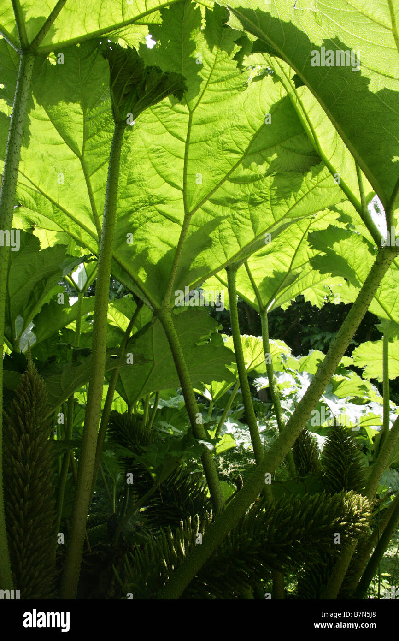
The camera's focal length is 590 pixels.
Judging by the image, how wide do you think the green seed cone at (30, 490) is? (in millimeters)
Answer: 114 mm.
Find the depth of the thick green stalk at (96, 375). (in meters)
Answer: 1.541 m.
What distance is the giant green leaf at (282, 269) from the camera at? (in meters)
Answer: 2.632 m.
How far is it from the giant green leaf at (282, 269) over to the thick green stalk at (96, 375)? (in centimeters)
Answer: 131.5 cm.
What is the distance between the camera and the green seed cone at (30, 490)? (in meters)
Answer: 1.408 m.
